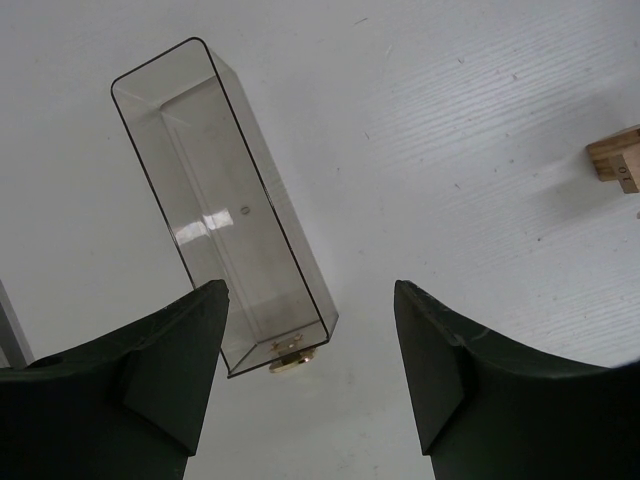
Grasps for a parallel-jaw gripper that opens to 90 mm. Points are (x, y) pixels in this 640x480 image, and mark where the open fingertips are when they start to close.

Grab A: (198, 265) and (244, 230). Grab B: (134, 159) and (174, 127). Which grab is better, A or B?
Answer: B

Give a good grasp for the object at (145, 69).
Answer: [[122, 144], [188, 145]]

